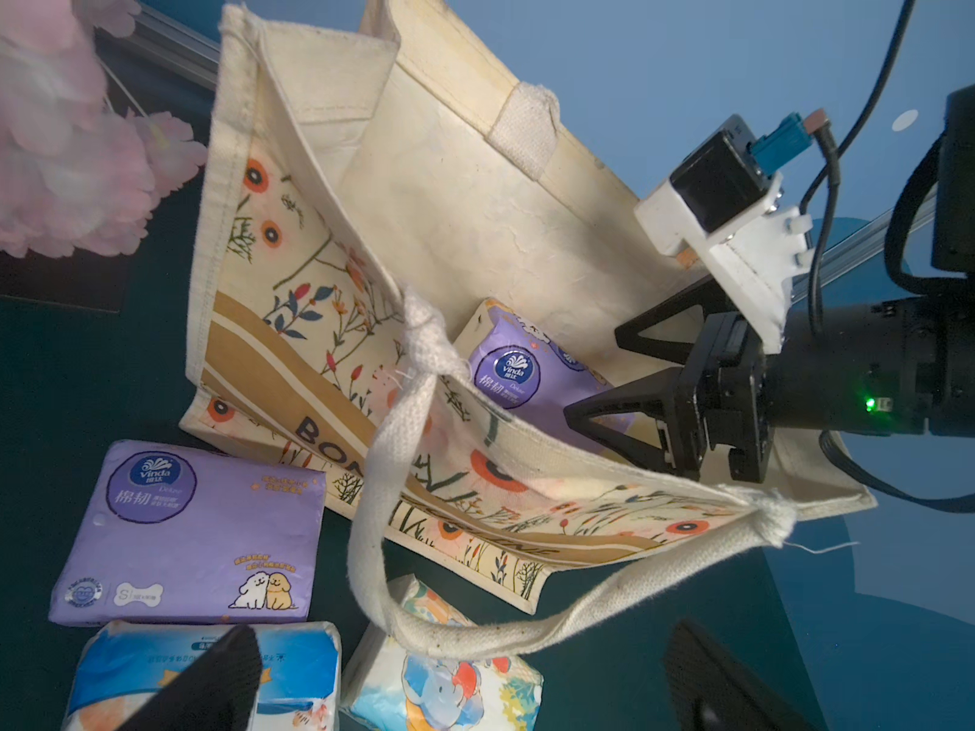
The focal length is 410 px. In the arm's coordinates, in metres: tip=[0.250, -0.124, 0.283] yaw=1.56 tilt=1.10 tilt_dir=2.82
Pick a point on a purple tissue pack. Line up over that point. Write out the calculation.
Purple tissue pack: pixel (201, 526)
Going straight down, the gripper lands at: (293, 631)
Offset right in the image ≈ -0.064 m
Offset up in the image ≈ 0.051 m
Image right, in the arm's axes = (cos(yaw), sin(yaw)) = (cos(1.56), sin(1.56)) = (0.011, 1.000)
Image up, in the arm's axes = (-sin(yaw), cos(yaw)) = (-1.000, 0.011)
Move = offset right × image right + offset up × image up = -0.064 × (0.011, 1.000) + 0.051 × (-1.000, 0.011) = (-0.052, -0.063) m
New position = tip + move = (0.250, -0.124) + (-0.052, -0.063) = (0.198, -0.187) m
Length of the move = √((-0.052)² + (-0.063)²) = 0.082 m
Lined up to begin with (within 0.02 m)? 0.082 ≥ 0.02, so no
